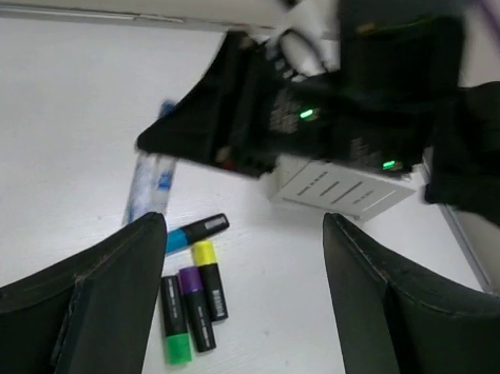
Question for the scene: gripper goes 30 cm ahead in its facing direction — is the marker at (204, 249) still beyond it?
no
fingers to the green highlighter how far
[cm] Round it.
39 cm
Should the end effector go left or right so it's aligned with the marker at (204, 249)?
left
